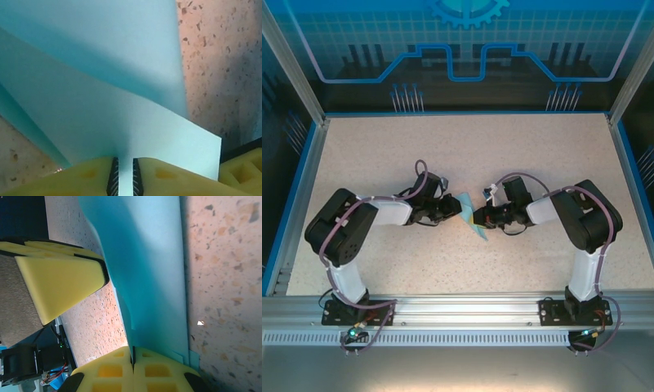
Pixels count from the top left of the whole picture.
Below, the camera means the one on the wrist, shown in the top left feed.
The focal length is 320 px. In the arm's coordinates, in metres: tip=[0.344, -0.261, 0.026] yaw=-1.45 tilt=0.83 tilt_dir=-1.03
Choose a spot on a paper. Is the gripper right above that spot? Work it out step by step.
Paper: pixel (74, 41)
Going straight down, the gripper lands at: (121, 169)
Error right in the image ~ -0.008 m
Error up in the image ~ 0.038 m
Image right, in the arm's axes = (cos(yaw), sin(yaw)) = (cos(-1.45), sin(-1.45)) = (0.121, -0.993)
Image up, in the arm's axes = (-sin(yaw), cos(yaw)) = (0.993, 0.121)
Move = error right * image right + error up * image up = -0.008 * (0.121, -0.993) + 0.038 * (0.993, 0.121) = (0.037, 0.013) m
Goal = tip + move = (0.344, -0.261) + (0.037, 0.013) = (0.381, -0.248) m
Length of the move = sqrt(0.037**2 + 0.013**2) = 0.039 m
Lined up (within 0.02 m)? 0.039 >= 0.02, so no
